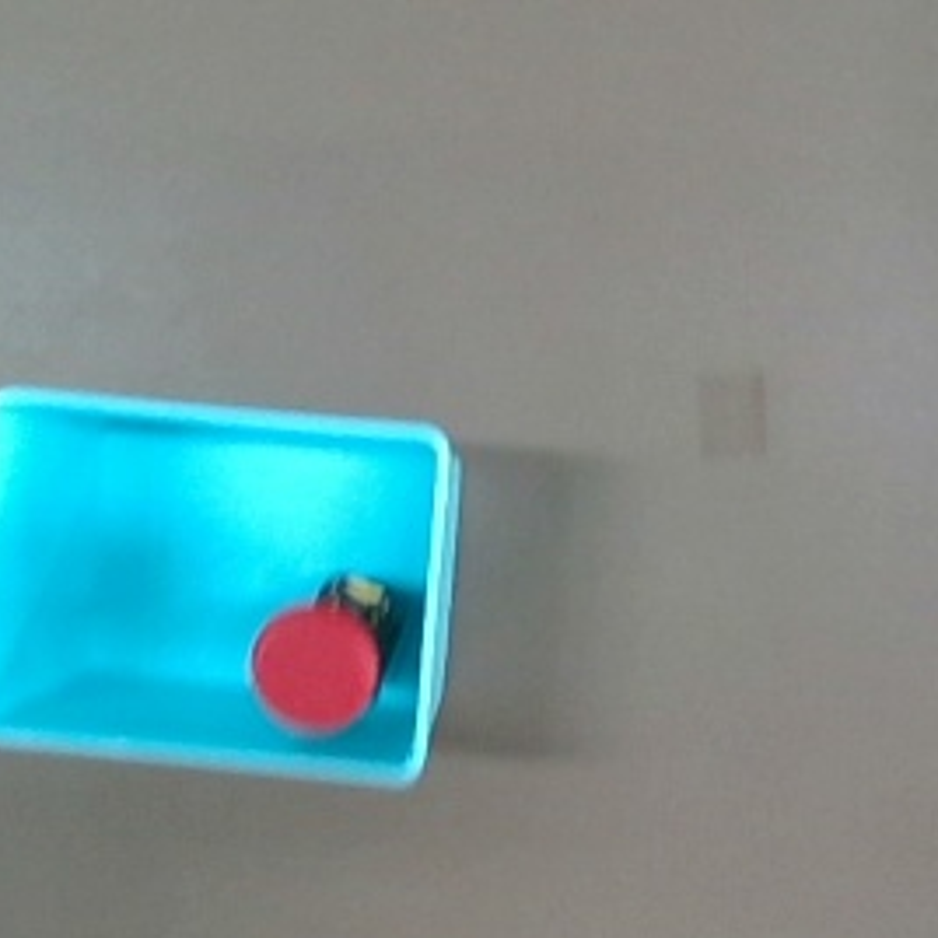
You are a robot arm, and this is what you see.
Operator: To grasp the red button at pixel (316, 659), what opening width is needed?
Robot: 3.8 centimetres
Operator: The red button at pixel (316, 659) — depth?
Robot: 40.4 centimetres
